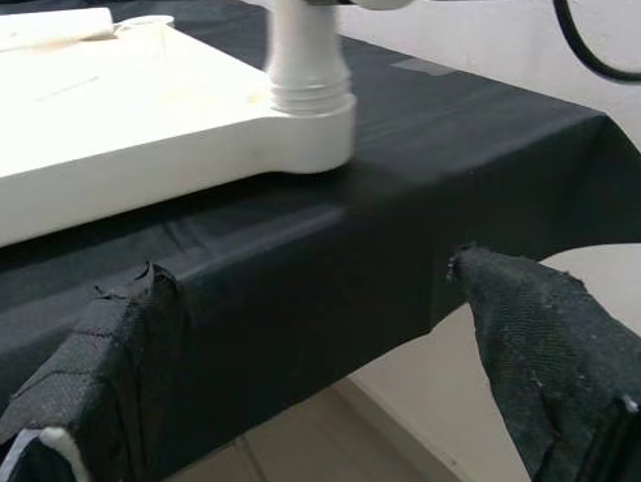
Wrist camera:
**I'd like the distance from the camera to the spot at (316, 242).
A) 15cm B) 29cm**
B

**Need the closer of the spot at (273, 162) and the spot at (227, 299) to the camera.
A) the spot at (227, 299) B) the spot at (273, 162)**
A

**Distance from camera to the spot at (409, 436) minus distance to the spot at (38, 256): what is it?
A) 36cm B) 61cm C) 105cm D) 21cm**
B

**What's the camera depth reading for the spot at (165, 320)?
A) 9cm B) 5cm**
A

**what depth is the spot at (555, 173) at
A) 21cm B) 39cm C) 74cm D) 11cm**
B

